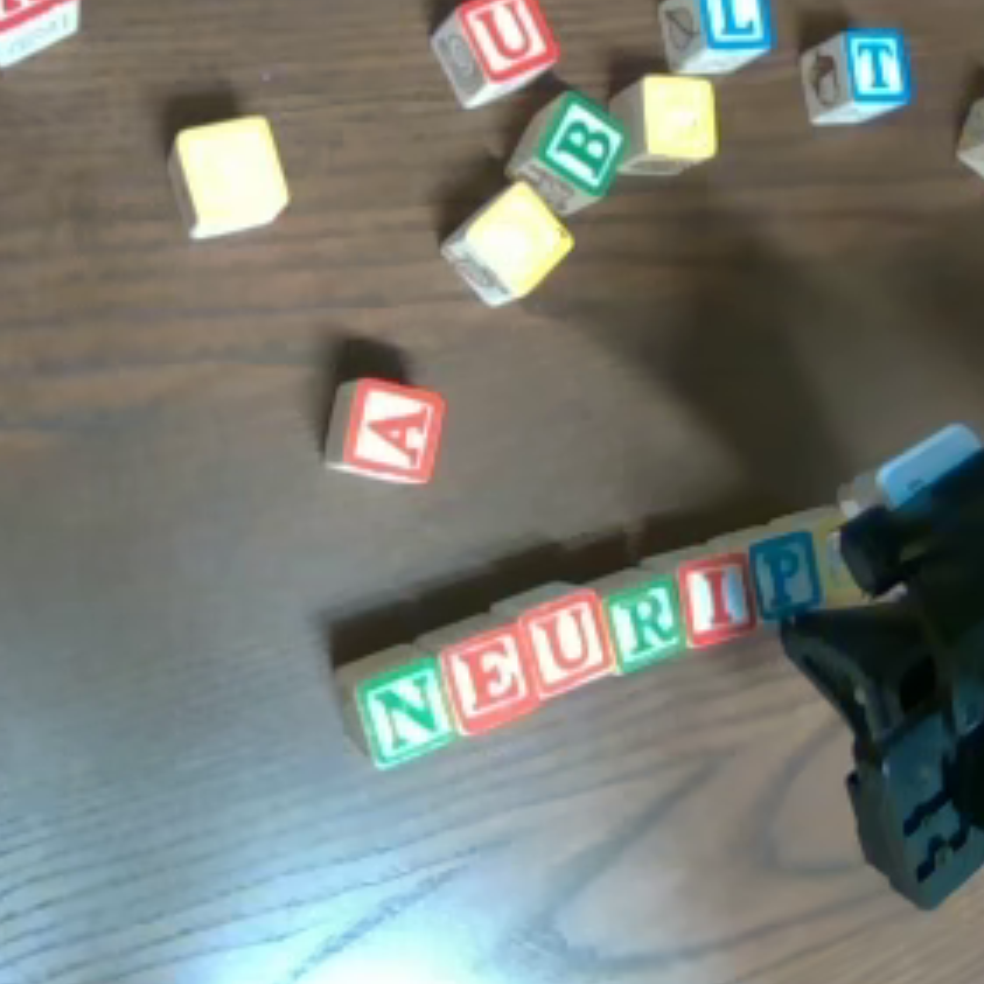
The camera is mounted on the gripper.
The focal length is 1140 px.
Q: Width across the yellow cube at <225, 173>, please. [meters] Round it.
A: about 0.03 m
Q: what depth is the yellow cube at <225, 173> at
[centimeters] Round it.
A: about 36 cm
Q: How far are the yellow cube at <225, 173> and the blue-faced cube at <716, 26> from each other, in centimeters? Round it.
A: about 20 cm
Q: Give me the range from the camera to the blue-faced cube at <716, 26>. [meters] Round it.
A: about 0.44 m
